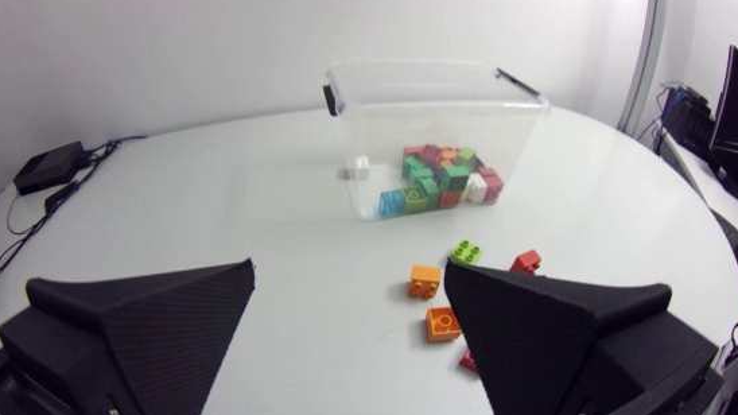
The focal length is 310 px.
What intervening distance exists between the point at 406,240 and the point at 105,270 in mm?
440

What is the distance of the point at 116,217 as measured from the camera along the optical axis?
1.300 feet

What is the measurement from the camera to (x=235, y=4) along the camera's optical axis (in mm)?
495

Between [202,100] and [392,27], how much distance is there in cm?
48.4

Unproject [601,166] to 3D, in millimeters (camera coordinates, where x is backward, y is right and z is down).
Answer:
(-575, 562, -88)

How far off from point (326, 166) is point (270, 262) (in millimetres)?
218

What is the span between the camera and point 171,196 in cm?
44.5

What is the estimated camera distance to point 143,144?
1.900 feet

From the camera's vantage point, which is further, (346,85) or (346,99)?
(346,85)

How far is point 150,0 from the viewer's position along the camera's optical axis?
0.414 m

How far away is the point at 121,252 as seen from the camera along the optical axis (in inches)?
13.52

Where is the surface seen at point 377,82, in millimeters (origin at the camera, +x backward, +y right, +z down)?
(-443, 15, -191)

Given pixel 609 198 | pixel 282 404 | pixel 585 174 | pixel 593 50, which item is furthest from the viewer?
pixel 593 50

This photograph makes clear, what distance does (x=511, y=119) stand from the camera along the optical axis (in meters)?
0.342

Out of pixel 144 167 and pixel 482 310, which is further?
pixel 144 167

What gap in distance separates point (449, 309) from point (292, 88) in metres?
0.593

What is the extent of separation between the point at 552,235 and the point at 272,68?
0.653m

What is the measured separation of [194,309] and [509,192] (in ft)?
1.679

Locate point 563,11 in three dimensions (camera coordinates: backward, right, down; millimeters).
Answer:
(-665, 628, -595)

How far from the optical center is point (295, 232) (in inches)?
15.83

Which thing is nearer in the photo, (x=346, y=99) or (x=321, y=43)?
(x=346, y=99)

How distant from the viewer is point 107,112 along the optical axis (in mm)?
535

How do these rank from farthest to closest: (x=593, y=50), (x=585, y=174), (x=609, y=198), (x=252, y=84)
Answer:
1. (x=593, y=50)
2. (x=252, y=84)
3. (x=585, y=174)
4. (x=609, y=198)
